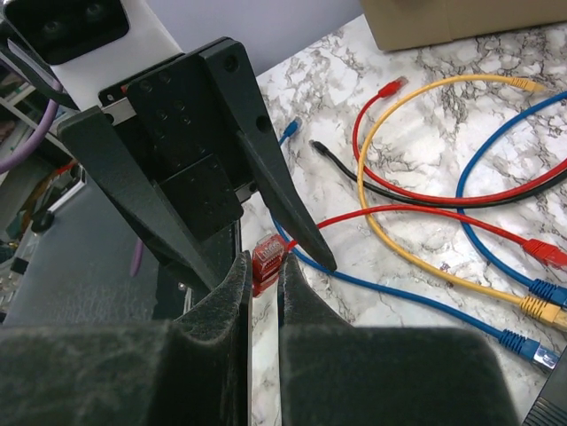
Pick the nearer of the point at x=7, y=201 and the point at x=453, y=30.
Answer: The point at x=453, y=30, I think.
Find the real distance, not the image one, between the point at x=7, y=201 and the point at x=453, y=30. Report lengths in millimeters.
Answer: They're about 2937 millimetres apart.
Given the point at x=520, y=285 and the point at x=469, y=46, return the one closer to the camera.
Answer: That would be the point at x=520, y=285.
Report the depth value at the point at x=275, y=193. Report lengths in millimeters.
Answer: The camera is 176 millimetres from the point at x=275, y=193.
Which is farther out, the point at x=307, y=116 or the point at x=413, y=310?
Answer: Farther: the point at x=307, y=116
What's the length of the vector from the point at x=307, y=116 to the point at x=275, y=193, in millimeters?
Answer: It comes to 386 millimetres.
